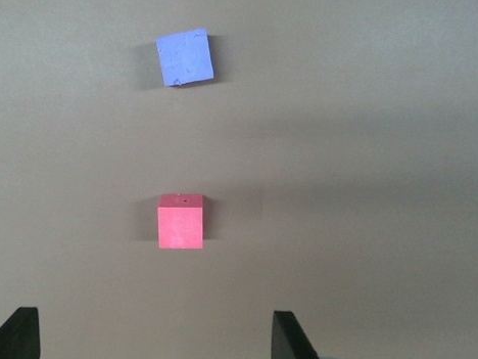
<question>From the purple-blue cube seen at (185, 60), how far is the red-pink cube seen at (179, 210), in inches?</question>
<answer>7.5 inches.</answer>
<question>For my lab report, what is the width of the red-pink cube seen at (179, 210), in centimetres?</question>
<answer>5.9 centimetres.</answer>
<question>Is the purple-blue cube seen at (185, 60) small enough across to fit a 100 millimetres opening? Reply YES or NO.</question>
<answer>YES.</answer>
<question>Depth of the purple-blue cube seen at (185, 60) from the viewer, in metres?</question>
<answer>0.479 metres.</answer>
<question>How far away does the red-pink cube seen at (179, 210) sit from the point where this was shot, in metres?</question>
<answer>0.528 metres.</answer>
